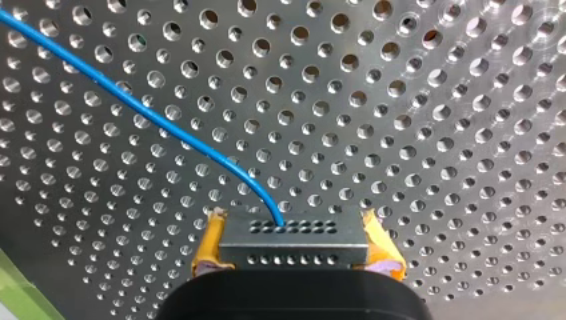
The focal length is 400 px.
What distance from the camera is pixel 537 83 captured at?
0.202m

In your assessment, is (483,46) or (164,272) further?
(164,272)

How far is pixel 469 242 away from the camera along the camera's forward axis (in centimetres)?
26.3

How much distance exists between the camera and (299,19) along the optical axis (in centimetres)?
19.3

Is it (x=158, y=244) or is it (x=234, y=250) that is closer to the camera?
(x=234, y=250)

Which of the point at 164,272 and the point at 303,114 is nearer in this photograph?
the point at 303,114

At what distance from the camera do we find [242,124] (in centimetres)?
22.7

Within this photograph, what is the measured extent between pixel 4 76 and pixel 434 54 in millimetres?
228

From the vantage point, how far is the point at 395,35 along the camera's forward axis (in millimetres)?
194

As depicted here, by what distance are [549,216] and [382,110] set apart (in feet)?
0.422

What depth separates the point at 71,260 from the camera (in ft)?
0.997

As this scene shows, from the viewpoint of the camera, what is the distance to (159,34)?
0.662ft

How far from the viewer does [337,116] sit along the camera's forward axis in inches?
8.66

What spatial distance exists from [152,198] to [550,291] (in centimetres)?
28.3

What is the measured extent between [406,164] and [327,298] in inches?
6.67

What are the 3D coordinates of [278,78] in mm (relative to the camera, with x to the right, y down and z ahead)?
(-3, -49, 212)

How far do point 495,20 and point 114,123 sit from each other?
20.6 centimetres

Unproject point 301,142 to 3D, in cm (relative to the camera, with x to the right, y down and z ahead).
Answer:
(0.9, -1.7, 23.0)

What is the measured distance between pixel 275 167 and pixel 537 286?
0.671 feet

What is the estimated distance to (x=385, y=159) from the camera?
233mm

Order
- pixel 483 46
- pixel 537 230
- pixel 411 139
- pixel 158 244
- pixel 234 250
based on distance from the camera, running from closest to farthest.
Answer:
pixel 234 250 < pixel 483 46 < pixel 411 139 < pixel 537 230 < pixel 158 244

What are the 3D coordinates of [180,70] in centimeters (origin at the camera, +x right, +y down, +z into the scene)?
(-5.5, -5.3, 21.1)

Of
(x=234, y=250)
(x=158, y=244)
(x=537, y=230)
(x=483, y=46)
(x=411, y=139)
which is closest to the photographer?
(x=234, y=250)
